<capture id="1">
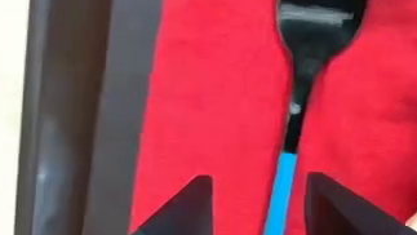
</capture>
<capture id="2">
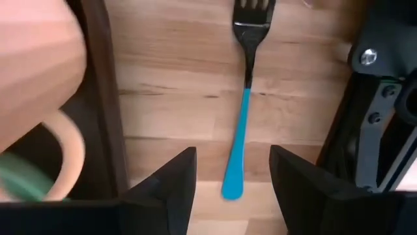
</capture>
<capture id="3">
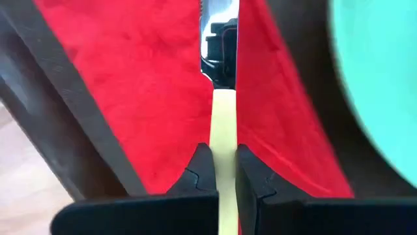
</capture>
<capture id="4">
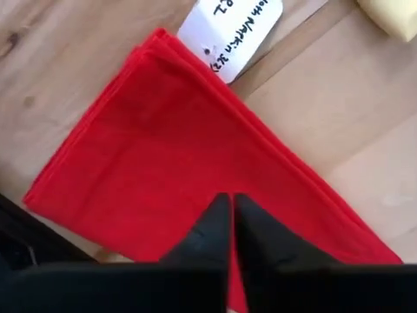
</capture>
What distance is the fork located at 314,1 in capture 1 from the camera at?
12.2 centimeters
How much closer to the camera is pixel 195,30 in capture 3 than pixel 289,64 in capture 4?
2.0 centimeters
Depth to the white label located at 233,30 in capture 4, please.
13.3 centimeters
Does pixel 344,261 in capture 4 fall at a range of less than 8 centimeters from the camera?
No
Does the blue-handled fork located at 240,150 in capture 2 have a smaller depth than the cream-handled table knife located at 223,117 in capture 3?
No
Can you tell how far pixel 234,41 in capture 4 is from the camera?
13.5 centimeters
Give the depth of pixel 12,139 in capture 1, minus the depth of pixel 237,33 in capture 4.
7.0 centimeters
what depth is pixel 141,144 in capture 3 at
14.7 centimeters
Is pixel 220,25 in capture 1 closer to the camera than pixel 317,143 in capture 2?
Yes
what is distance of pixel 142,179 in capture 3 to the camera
15.1 centimeters
